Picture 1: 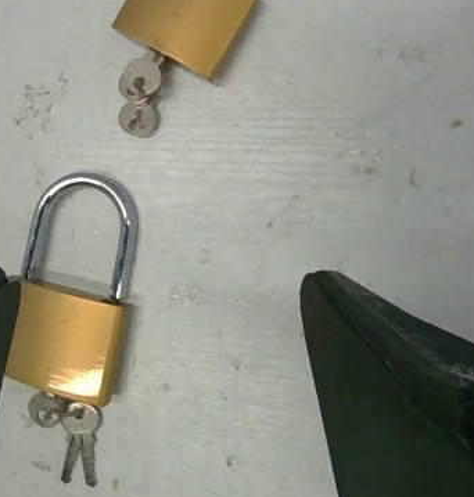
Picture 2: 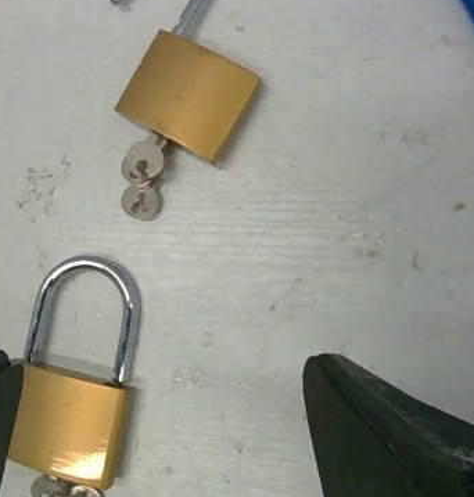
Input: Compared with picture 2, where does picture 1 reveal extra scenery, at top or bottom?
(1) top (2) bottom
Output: (2) bottom
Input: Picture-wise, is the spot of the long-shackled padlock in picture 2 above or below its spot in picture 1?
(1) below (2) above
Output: (1) below
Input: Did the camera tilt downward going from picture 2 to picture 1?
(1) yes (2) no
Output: (1) yes
